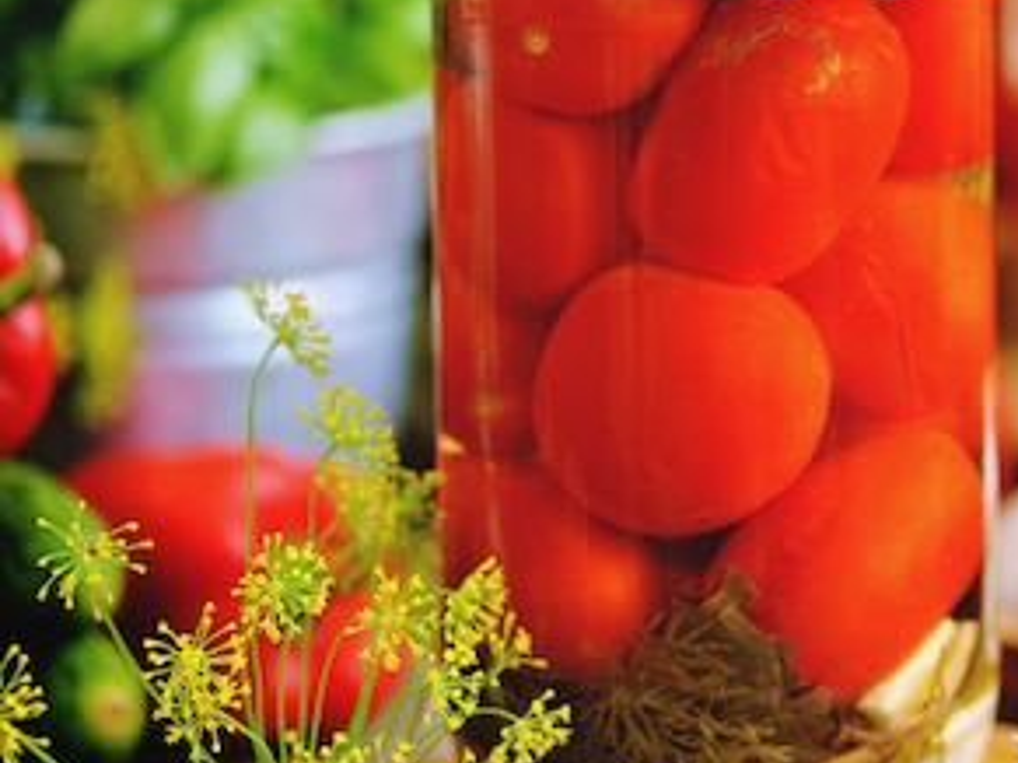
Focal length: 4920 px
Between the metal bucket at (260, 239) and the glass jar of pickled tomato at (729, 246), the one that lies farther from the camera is the metal bucket.
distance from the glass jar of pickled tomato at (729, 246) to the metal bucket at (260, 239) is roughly 10.4 inches
